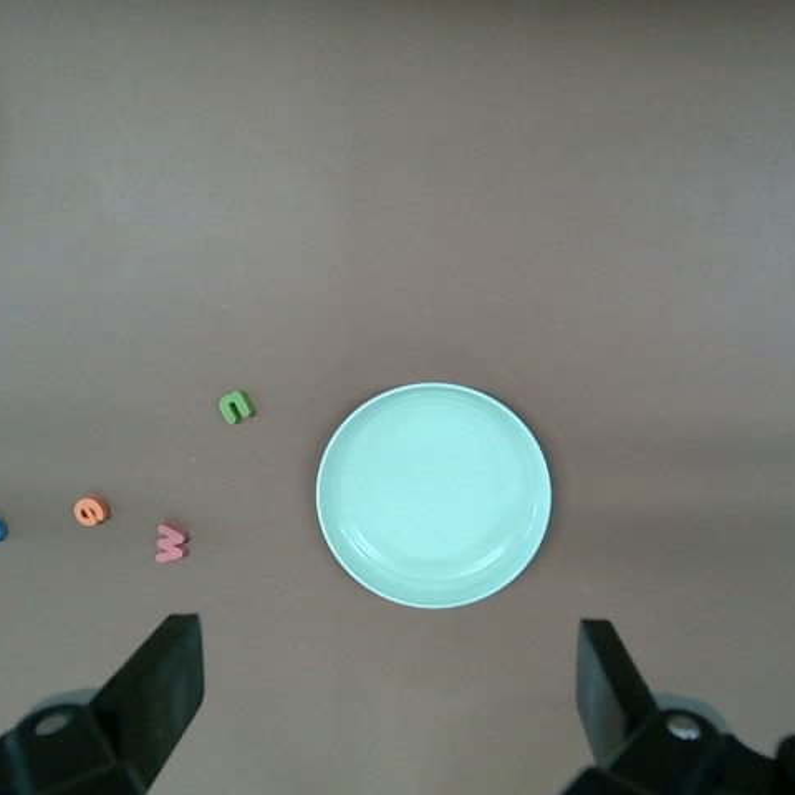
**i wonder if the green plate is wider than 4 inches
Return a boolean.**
true

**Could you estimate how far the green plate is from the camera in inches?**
Looks like 22.1 inches.

